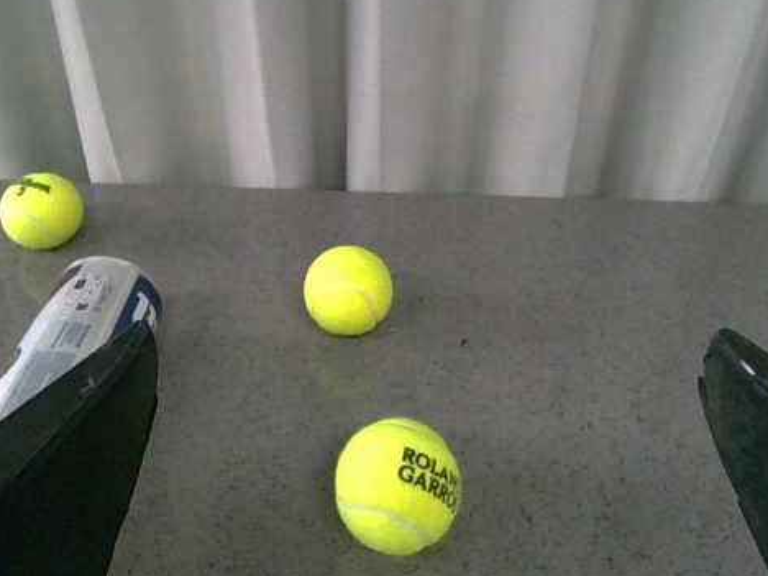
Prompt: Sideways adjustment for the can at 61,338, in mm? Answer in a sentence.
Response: The arm's lateral step to align the jaws with the can at 61,338 is 195 millimetres left.

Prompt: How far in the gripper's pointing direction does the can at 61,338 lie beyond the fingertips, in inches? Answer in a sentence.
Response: The axial distance from the jaws to the can at 61,338 is 8.9 inches.

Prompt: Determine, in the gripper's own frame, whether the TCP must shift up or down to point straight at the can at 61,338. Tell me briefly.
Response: You'd move down.

